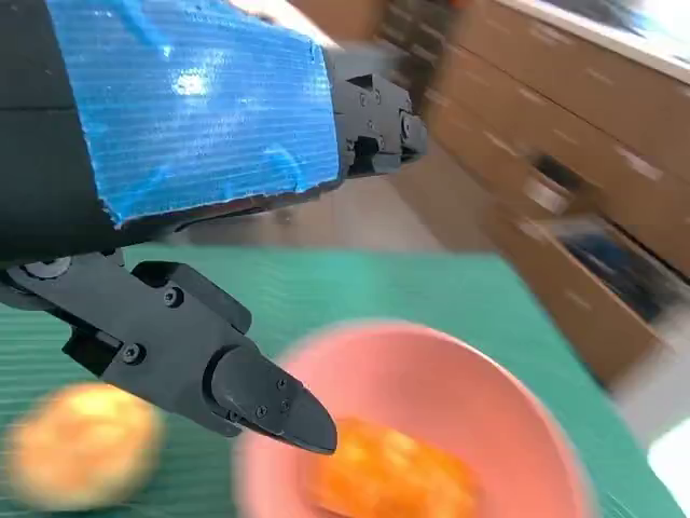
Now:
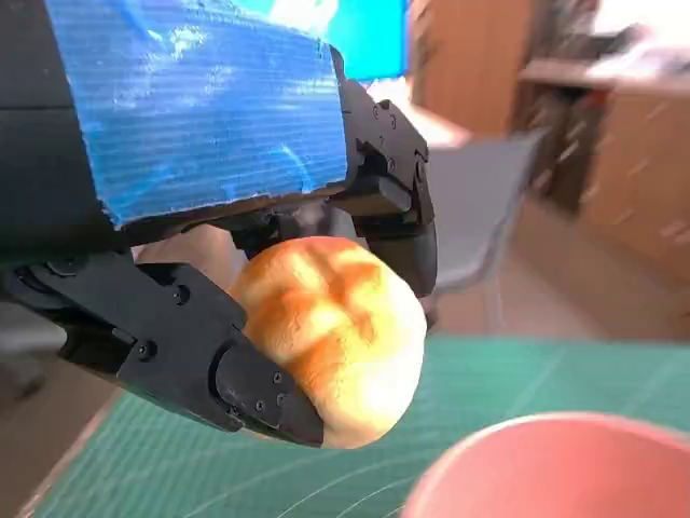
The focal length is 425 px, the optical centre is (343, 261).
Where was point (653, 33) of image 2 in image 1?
out of view
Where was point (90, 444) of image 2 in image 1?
out of view
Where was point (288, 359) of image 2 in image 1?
hidden
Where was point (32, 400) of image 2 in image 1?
out of view
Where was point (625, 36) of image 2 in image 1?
out of view
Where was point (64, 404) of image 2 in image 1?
out of view
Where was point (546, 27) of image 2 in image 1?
out of view
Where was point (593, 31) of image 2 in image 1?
out of view
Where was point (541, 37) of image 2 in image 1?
out of view
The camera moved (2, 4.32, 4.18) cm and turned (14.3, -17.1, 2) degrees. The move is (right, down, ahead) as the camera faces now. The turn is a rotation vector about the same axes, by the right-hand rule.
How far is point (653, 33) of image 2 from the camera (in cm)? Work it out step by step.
Match in image 1: out of view, so can't triangulate
Estimated depth ≈ 197.6 cm
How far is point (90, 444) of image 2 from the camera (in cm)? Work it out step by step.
Match in image 1: out of view, so can't triangulate
Estimated depth ≈ 31.1 cm
